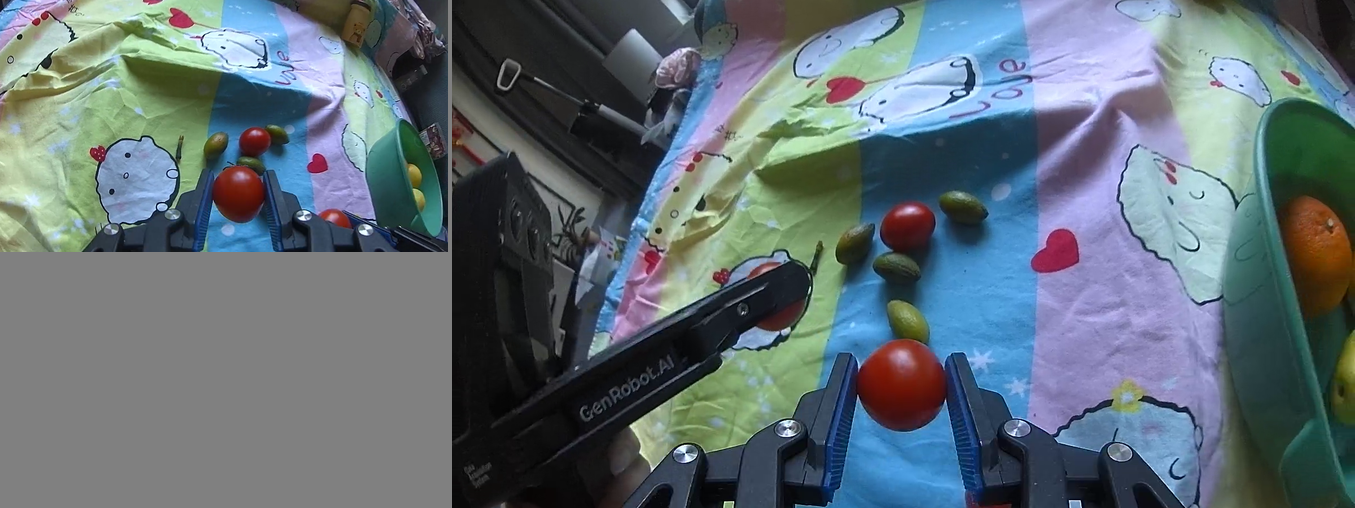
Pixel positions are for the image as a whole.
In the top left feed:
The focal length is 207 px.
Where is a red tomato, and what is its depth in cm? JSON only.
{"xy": [239, 194], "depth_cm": 10.5}
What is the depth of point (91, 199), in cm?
10.4
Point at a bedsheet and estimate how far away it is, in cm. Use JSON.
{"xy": [72, 119], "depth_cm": 13.3}
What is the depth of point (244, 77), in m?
0.214
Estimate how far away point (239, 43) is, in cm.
26.5
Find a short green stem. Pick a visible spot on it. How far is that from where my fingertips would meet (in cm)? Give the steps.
Where the fingertips would meet: pixel (240, 178), depth: about 13.1 cm
Short green stem: pixel (179, 147), depth: about 17.8 cm
Forward = object depth - fingertip depth = 17.8 - 13.1 = 4.7 cm
Right of the fingertips: about -5.5 cm
Down from the fingertips: about -1.4 cm
Total distance = sqrt(forward^2 + right^2 + down^2) = sqrt(4.7^2 + (-5.5)^2 + (-1.4)^2) = 7.4 cm
